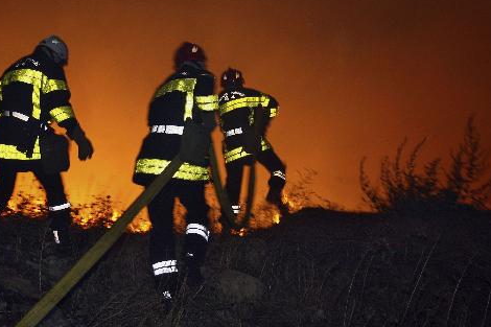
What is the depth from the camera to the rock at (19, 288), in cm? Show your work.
Opposite edges: (2, 280), (40, 295)
Real size parallel to the image plane ≈ 29.9 cm
Size in the image = sqrt((40 - 2)^2 + (295 - 280)^2) = 41 px
Focal length ≈ 410 px
Depth = focal length * real size / size in the image = 410 * 29.9 / 41 = 299.0 cm
